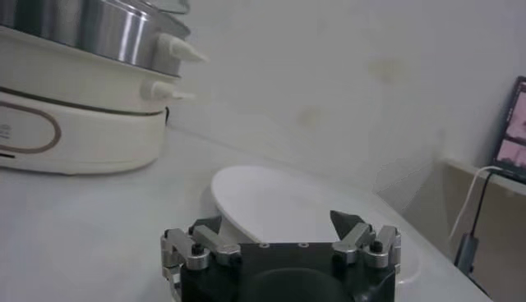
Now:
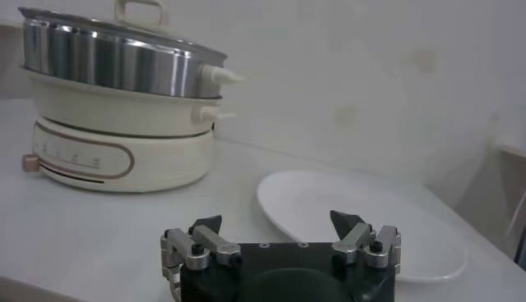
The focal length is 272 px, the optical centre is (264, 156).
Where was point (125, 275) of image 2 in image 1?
[23, 275]
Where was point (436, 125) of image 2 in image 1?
[391, 135]
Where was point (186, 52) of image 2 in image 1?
[143, 12]
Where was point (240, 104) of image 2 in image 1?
[199, 94]
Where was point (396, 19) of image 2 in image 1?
[363, 27]
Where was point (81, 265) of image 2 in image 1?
out of view
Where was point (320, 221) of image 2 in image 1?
[278, 220]
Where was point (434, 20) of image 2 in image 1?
[397, 35]
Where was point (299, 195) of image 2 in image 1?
[257, 192]
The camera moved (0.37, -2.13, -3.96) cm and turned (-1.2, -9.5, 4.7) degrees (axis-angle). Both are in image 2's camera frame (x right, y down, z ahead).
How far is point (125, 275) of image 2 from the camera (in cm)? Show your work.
Same point in image 1: (23, 275)
Lens distortion: small
Without the rotation = (23, 275) rotated by (1.2, 9.5, -4.7) degrees = (104, 270)
Shift in x = 104 − 125 = -21 px
Pixels from centre = 104 − 264 = -160 px
Depth = (focal length × move right − pixels from centre × move ahead) / shift = (272 × 0.37 − (-160) × (-3.96)) / (-21) = (100.64 − 633.6) / (-21) = -532.96 / (-21) = 25.4 cm
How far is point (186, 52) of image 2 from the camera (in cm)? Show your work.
Same point in image 1: (143, 12)
Lens distortion: small
Without the rotation = (143, 12) rotated by (1.2, 9.5, -4.7) degrees = (182, 22)
Shift in y = 22 − 52 = -30 px
Pixels from centre = 22 − 156 = -134 px
Depth = (focal length × move down − pixels from centre × move ahead) / shift = (272 × (-2.13) − (-134) × (-3.96)) / (-30) = (-579.36 − 530.64) / (-30) = -1110 / (-30) = 37.0 cm
